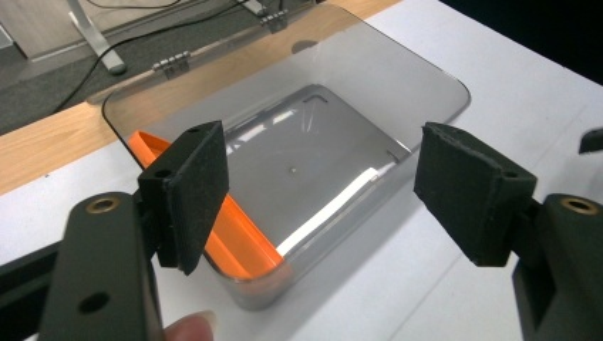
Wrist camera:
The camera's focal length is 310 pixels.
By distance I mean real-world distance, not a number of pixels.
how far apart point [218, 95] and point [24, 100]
128.6 centimeters
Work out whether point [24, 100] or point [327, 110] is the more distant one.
Point [24, 100]
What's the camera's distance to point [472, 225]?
8.5 centimeters
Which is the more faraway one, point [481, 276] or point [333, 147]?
Point [333, 147]
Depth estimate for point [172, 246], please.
8.0 centimeters
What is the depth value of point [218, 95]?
30.5 centimeters
